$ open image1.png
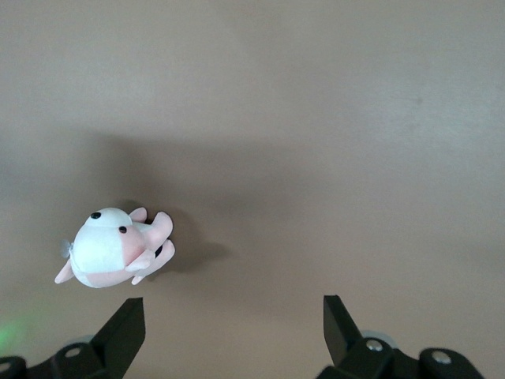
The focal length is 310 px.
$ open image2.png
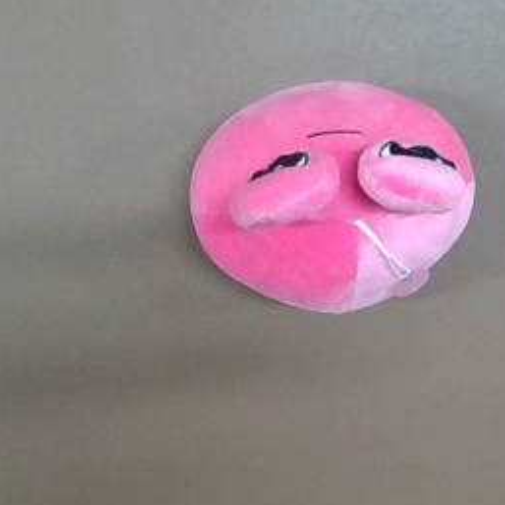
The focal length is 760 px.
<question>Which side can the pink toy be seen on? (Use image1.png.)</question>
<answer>Left</answer>
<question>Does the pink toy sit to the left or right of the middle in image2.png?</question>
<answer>Right</answer>
